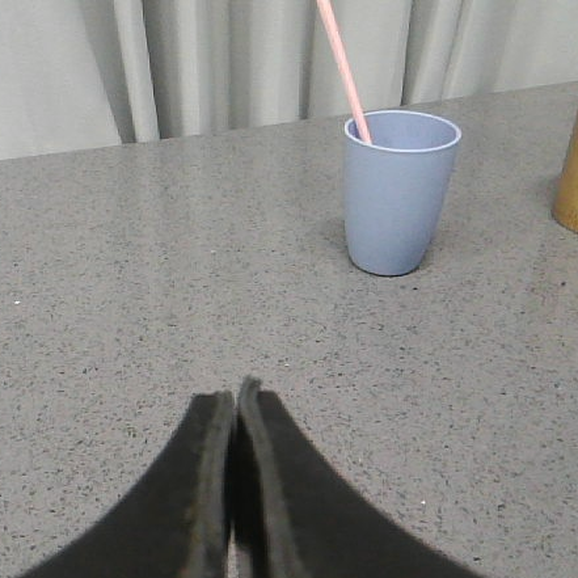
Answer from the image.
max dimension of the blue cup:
12 cm
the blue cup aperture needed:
7 cm
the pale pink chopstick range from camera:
45 cm
